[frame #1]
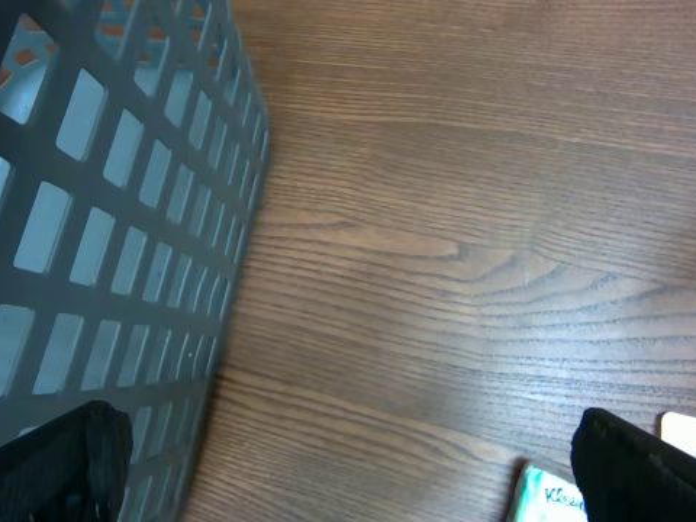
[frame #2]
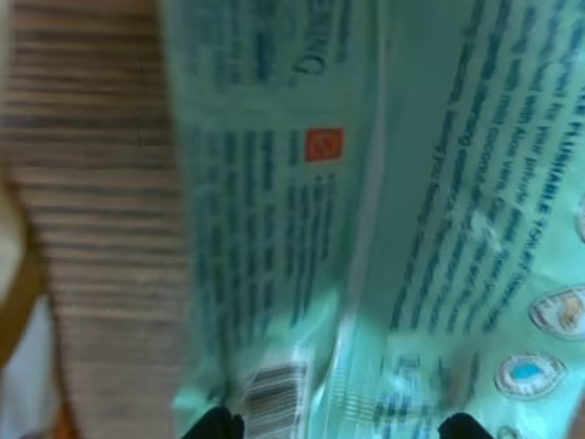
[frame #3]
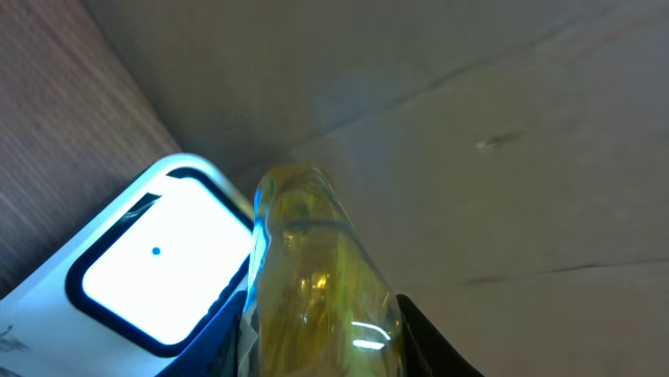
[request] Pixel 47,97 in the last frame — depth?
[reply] approx. 22cm
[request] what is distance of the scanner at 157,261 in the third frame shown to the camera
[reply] approx. 17cm
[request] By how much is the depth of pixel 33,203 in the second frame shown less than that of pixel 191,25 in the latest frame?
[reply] 13cm
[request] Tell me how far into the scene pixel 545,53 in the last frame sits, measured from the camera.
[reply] approx. 17cm
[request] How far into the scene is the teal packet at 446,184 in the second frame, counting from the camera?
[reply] approx. 10cm
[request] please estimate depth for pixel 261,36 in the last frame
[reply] approx. 22cm
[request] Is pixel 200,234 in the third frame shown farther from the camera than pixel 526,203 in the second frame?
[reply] yes
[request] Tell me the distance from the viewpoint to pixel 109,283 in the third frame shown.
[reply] approx. 16cm
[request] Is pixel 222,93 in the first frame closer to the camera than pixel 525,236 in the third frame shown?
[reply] no
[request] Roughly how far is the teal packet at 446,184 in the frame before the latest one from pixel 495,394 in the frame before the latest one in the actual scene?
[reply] approx. 5cm
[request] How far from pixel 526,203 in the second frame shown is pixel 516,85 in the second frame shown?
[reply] approx. 2cm
